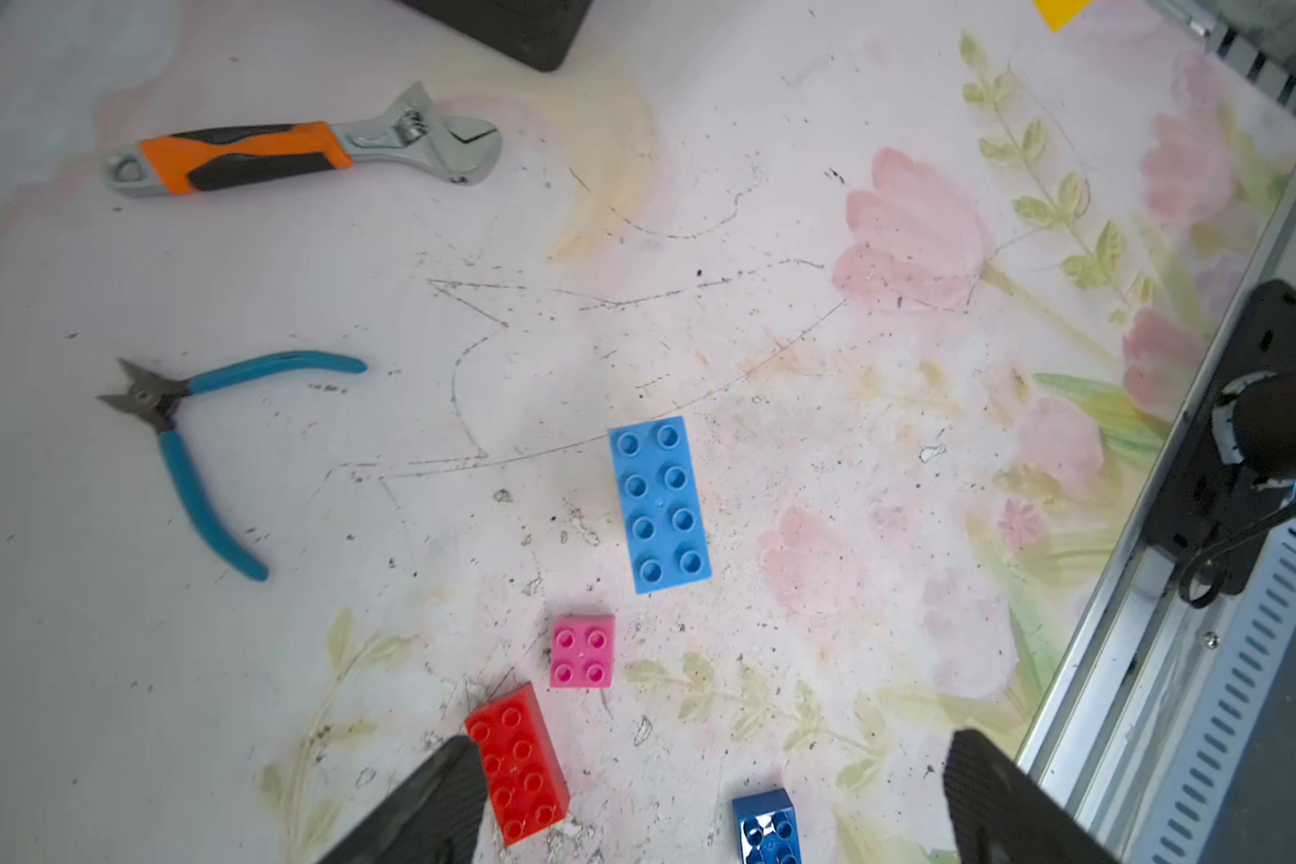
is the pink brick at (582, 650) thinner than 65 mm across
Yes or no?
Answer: Yes
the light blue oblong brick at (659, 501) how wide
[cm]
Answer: ~3.1 cm
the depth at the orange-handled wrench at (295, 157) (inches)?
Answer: ~11.4 in
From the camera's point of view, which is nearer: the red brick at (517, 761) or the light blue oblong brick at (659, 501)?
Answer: The light blue oblong brick
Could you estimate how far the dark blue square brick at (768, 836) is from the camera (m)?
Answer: ~0.285 m
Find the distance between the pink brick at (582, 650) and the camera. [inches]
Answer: ~11.0 in
